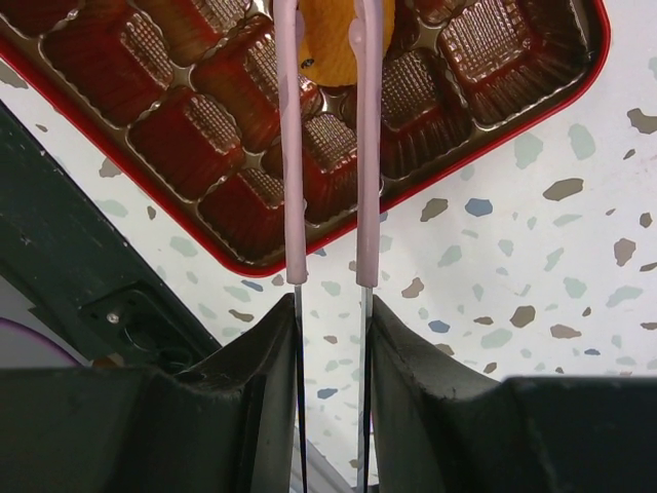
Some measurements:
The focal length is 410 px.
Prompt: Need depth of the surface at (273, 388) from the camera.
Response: 0.08 m

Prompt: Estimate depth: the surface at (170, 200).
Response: 0.19 m

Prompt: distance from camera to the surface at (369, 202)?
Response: 0.11 m

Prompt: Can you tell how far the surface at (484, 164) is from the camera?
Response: 0.22 m

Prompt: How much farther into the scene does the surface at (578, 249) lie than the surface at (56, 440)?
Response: 0.21 m

